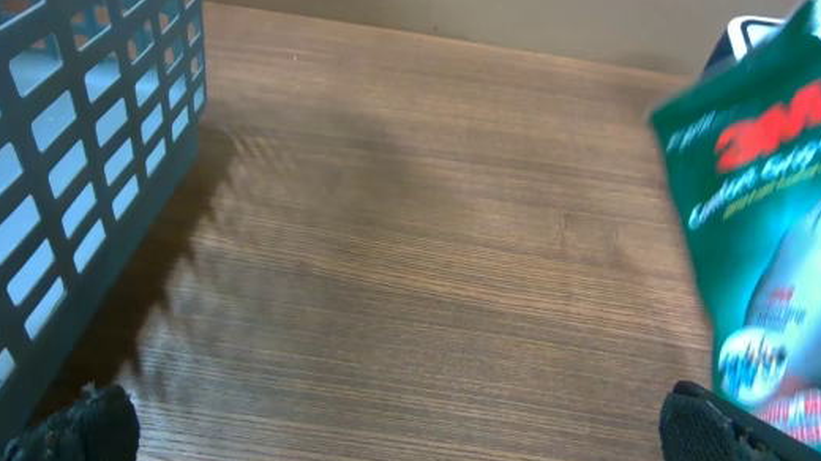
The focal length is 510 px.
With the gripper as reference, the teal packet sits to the right.
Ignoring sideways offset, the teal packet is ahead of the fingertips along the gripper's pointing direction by 125 mm.
